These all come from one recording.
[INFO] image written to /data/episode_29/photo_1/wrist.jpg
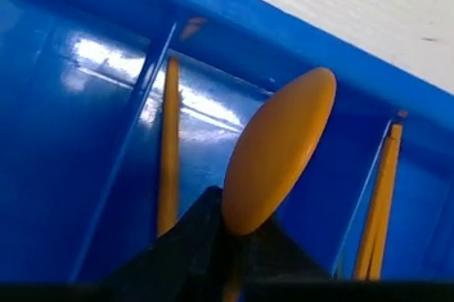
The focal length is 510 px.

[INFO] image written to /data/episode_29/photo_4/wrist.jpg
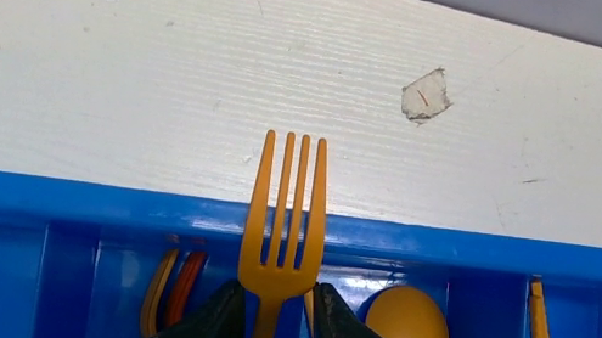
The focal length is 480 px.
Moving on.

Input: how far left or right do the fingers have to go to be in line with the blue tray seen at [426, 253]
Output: Around 4 cm to the right.
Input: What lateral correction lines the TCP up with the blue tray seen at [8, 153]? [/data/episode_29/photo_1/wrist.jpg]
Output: For the blue tray seen at [8, 153]: 9 cm to the left.
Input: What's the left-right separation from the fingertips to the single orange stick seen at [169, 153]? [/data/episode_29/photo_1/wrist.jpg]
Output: Best guess: 3 cm to the left.
